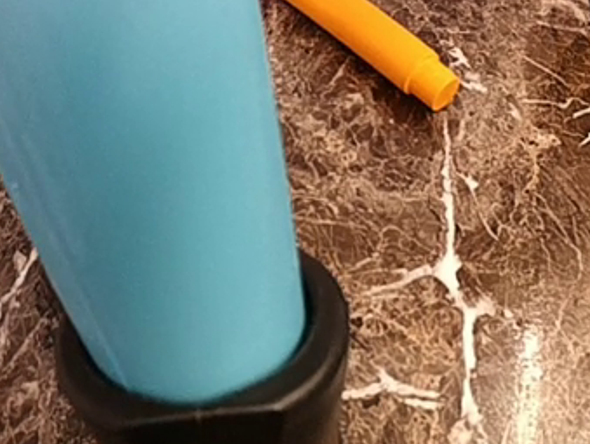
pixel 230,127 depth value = 6 centimetres.
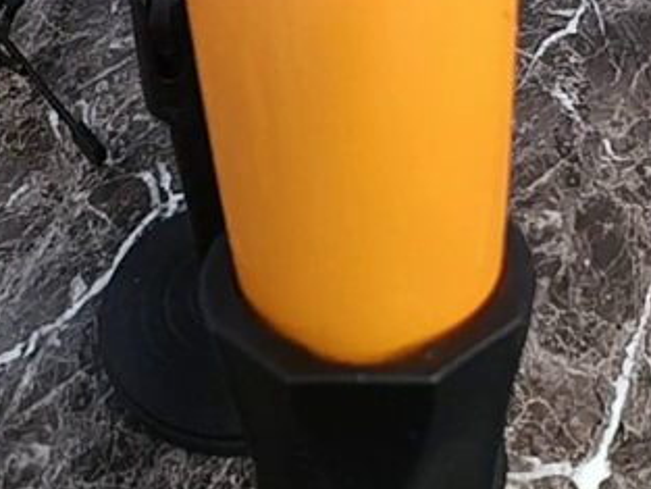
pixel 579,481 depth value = 25 centimetres.
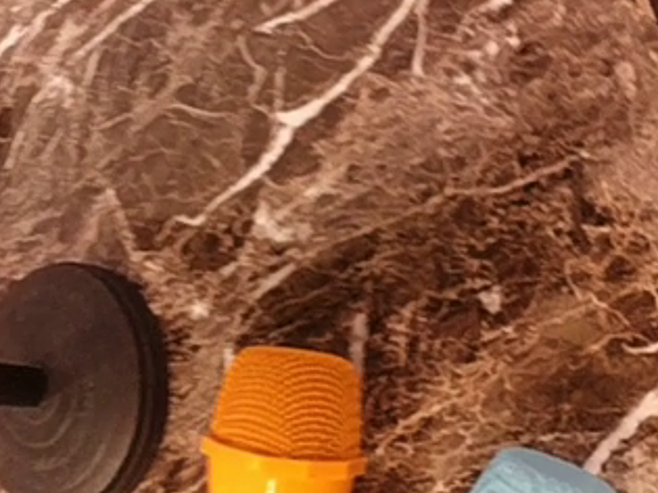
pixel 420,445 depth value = 22 centimetres.
